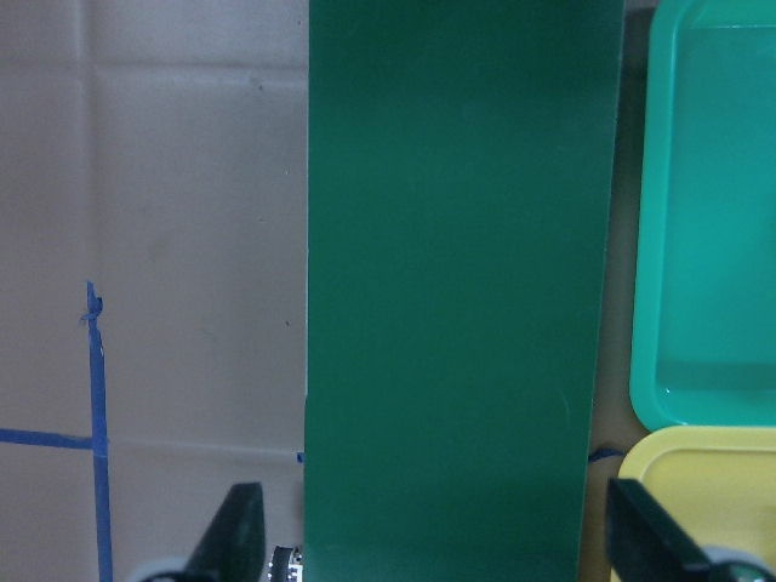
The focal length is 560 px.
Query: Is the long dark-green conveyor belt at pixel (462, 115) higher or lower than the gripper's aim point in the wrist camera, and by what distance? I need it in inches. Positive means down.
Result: -5.2
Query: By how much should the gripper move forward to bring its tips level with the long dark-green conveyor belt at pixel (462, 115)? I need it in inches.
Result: 4.8
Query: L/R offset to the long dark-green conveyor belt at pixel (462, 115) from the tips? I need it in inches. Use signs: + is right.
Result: 0.9
